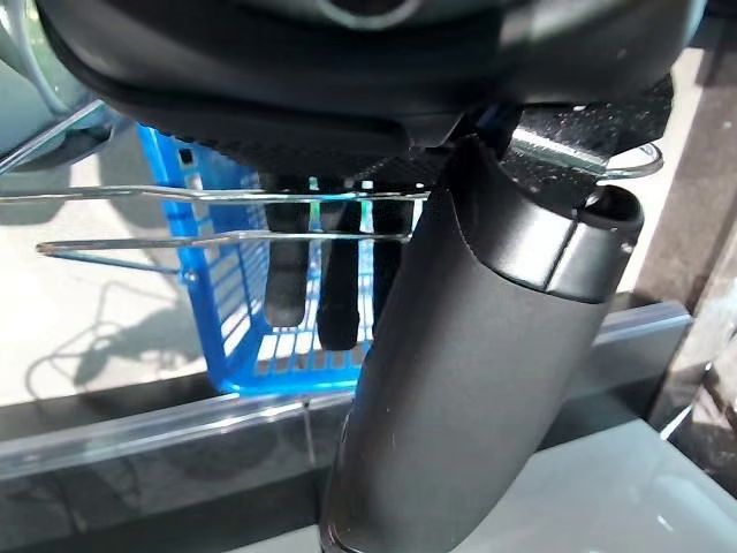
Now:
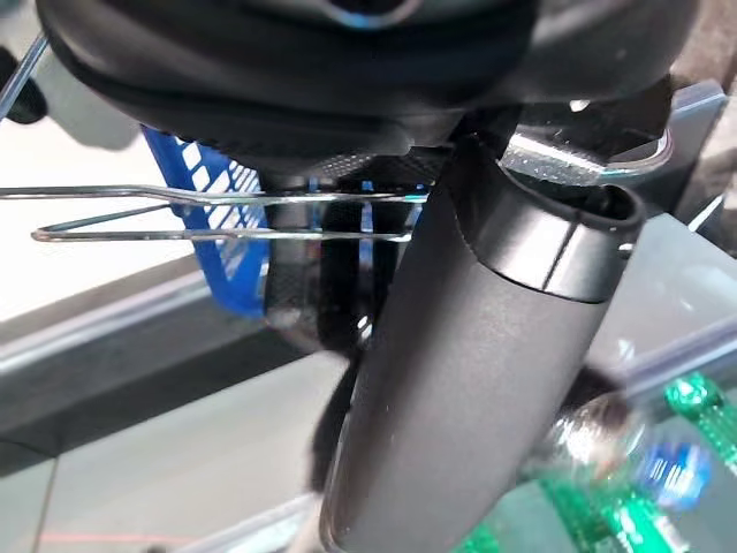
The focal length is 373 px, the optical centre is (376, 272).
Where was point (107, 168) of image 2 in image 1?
[45, 276]
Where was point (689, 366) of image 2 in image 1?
out of view
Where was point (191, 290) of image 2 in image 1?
[89, 448]
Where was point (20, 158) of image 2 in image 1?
out of view
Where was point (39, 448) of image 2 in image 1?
out of view
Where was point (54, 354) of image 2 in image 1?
out of view
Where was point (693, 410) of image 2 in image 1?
out of view
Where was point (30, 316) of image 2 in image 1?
out of view
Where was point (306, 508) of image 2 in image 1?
out of view
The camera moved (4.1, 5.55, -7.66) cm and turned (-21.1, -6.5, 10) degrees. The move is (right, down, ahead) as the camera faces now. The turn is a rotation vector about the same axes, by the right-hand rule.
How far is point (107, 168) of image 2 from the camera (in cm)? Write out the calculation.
Same point in image 1: (45, 276)
Lens distortion: small
With the camera's turn undone = (45, 276) rotated by (21.1, 6.5, -10) degrees = (98, 192)
Parallax in y = 192 - 168 = 24 px
Pixels from centre = 192 - 272 = -80 px
Depth = (focal length * move down - pixels from centre * move ahead) / parallax = (373 * 5.55 - (-80) * (-7.66)) / 24 = (2070.15 - 612.8) / 24 = 1457.35 / 24 = 60.7 cm
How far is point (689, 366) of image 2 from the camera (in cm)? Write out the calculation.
Same point in image 1: out of view, so can't triangulate
Depth by eye ~ 46.6 cm
